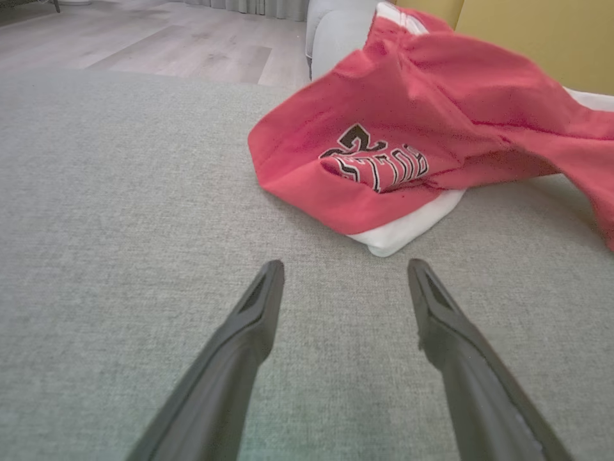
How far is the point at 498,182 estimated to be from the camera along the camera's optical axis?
0.221m

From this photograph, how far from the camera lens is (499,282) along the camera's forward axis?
0.152 m

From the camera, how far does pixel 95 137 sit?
0.229 m

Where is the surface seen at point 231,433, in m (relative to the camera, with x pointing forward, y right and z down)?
(0.065, -0.016, 0.043)

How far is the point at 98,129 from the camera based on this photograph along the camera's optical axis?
238mm

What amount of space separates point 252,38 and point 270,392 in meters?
2.598

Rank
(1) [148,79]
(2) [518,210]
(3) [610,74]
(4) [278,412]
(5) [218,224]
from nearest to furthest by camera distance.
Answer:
(4) [278,412], (5) [218,224], (2) [518,210], (1) [148,79], (3) [610,74]

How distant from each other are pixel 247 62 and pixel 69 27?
1.119 meters

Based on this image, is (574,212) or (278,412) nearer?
(278,412)

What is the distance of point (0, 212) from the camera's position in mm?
169

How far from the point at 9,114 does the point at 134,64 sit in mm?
1579

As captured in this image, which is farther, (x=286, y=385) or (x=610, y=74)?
(x=610, y=74)

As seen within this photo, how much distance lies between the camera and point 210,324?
0.130 m

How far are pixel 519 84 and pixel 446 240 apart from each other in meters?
0.102

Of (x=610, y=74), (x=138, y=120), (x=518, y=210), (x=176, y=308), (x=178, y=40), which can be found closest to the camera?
(x=176, y=308)

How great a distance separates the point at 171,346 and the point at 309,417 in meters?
0.059

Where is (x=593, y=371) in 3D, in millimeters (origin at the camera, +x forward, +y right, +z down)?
(122, 130, 64)

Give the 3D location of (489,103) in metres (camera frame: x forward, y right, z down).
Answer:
(0.171, 0.105, -0.074)

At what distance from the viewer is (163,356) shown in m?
0.120

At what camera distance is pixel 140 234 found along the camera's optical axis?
0.529ft

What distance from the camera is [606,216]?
0.169 m

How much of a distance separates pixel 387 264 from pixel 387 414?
7.0cm
